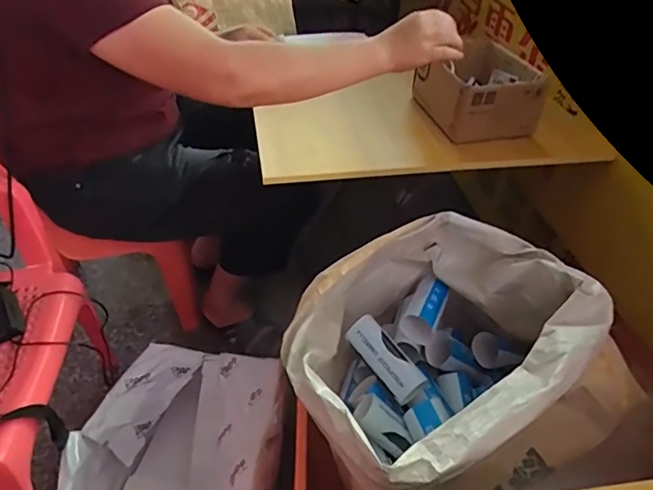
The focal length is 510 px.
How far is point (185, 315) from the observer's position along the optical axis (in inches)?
52.58

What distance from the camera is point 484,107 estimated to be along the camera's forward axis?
2.727ft

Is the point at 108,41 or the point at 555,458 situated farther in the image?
the point at 108,41

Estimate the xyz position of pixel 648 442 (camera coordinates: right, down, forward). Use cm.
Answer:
(44.6, 27.4, 70.3)

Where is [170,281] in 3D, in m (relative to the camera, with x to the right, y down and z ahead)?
(-0.402, 0.094, 1.306)

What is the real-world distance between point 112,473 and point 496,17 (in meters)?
1.291

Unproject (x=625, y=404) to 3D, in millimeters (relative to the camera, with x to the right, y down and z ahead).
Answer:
(360, 191, 612)

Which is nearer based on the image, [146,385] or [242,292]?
[146,385]

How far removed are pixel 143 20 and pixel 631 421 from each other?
884 millimetres

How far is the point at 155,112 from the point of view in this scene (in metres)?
0.990

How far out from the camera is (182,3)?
133.4cm

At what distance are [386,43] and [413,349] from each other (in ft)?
1.594

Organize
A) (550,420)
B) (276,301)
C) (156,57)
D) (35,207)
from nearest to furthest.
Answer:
1. (550,420)
2. (156,57)
3. (35,207)
4. (276,301)

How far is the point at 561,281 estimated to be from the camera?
0.618 meters

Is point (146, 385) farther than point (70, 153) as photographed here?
No

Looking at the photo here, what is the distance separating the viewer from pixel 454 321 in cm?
88.2

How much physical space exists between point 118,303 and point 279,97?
892 millimetres

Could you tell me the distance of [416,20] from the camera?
804 millimetres

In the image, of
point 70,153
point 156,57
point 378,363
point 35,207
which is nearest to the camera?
point 378,363

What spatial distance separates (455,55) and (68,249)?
81.9 centimetres

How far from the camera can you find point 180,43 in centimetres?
78.1

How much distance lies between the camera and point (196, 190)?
955mm

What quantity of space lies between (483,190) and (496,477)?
973 mm
